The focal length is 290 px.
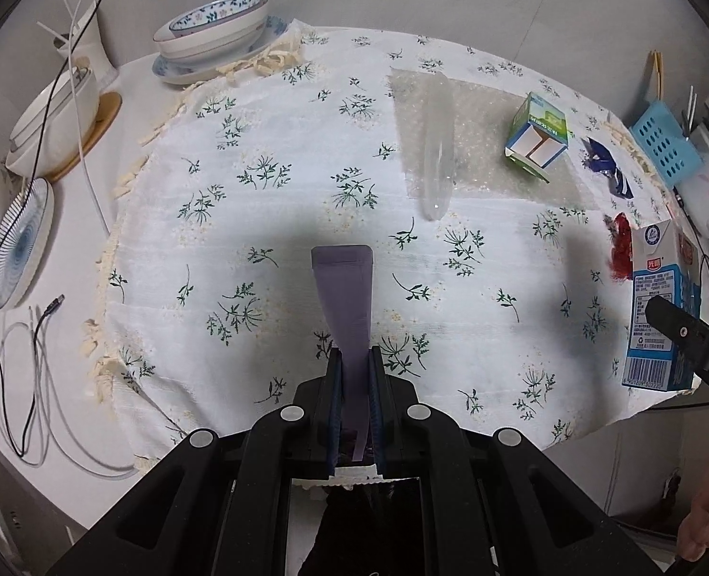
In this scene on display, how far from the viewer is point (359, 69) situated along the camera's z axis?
11.23 inches

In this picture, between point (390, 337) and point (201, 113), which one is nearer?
point (390, 337)

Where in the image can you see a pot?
(51,124)

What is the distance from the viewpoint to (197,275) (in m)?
0.200

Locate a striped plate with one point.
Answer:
(20, 243)

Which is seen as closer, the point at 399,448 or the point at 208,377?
the point at 399,448

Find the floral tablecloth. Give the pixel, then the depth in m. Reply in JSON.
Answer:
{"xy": [261, 214], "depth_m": 0.218}

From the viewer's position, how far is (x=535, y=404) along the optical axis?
188 mm

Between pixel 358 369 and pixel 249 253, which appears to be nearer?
pixel 358 369

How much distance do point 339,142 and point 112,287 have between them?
0.234 metres

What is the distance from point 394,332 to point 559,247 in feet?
0.615

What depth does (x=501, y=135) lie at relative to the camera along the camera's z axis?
0.268 m

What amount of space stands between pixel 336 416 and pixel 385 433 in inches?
0.72

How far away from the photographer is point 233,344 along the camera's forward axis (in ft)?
0.617

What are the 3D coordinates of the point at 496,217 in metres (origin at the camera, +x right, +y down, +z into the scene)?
(0.126, -0.063, 0.234)

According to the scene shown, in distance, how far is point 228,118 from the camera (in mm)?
245

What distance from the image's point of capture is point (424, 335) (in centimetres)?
20.0

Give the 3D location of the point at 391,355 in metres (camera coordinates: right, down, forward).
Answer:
(0.025, 0.046, 0.195)

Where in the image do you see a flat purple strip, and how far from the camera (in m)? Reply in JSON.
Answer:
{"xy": [344, 290], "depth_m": 0.130}

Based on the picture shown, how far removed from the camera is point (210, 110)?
245mm

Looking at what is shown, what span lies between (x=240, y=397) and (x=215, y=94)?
12.01 inches
